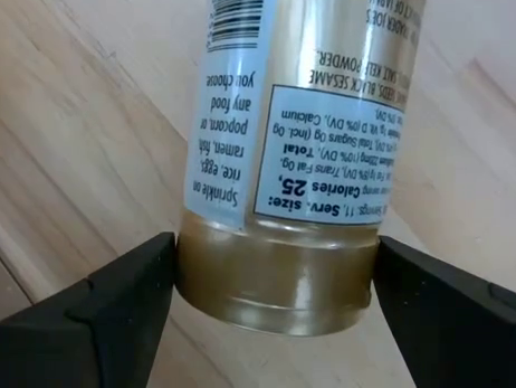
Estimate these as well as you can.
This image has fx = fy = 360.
* **fingertip move to the seasoning jar at (x=292, y=153):** right 0.1 centimetres, then up 3.4 centimetres, then back 1.7 centimetres
